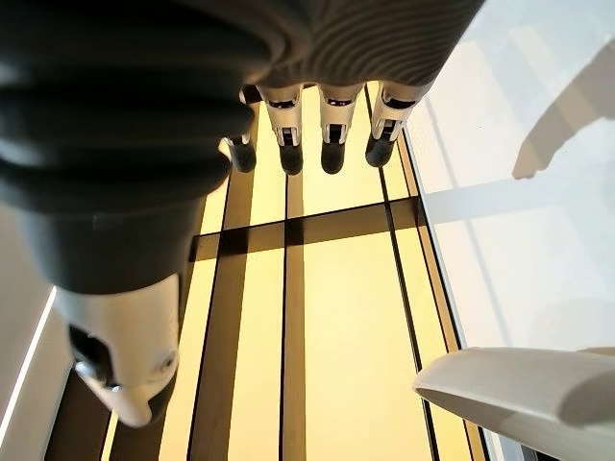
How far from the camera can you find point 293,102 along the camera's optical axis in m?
0.14

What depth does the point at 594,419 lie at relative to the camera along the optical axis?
0.12 metres

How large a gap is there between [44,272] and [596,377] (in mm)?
190

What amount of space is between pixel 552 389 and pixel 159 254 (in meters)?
0.16

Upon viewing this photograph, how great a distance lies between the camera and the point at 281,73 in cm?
8.4

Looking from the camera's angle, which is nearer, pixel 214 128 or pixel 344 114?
pixel 214 128

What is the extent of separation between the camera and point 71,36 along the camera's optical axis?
43 millimetres

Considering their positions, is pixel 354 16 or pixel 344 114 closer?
pixel 354 16

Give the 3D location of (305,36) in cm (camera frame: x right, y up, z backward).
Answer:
(0.3, 4.6, -6.7)

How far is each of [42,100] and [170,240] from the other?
3.1 cm

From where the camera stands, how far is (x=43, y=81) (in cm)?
4.6

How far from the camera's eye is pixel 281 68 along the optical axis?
80 mm

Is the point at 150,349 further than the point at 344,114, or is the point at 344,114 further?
the point at 344,114

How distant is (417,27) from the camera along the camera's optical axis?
0.07 metres

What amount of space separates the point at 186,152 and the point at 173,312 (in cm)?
4.0

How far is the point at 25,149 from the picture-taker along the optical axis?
0.163ft

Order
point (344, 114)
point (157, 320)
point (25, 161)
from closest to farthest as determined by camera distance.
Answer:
point (25, 161), point (157, 320), point (344, 114)

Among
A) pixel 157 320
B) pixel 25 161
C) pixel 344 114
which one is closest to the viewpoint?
pixel 25 161

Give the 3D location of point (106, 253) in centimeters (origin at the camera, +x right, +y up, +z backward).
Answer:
(-3.7, -0.2, -6.0)

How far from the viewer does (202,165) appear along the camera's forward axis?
0.06 m

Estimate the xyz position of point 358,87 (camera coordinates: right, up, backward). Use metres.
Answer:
(0.026, 0.062, -0.121)

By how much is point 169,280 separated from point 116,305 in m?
0.01
